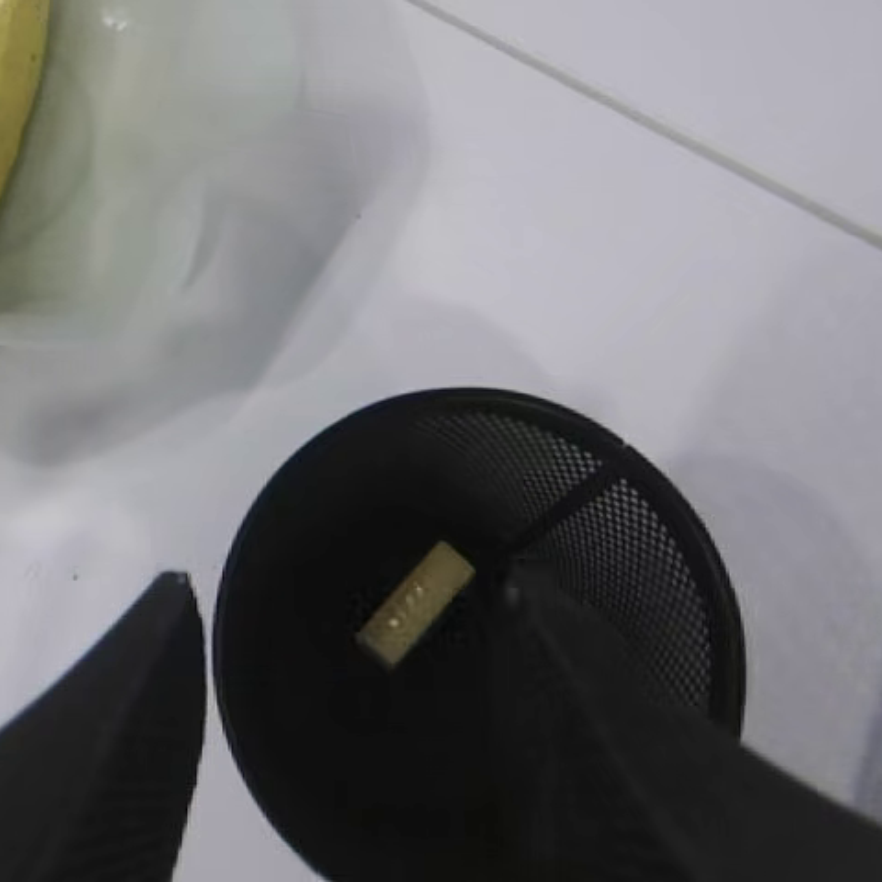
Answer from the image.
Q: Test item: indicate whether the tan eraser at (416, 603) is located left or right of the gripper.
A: Right
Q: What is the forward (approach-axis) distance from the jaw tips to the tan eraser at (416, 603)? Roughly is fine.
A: ~82 millimetres
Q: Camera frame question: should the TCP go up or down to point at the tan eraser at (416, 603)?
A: Down
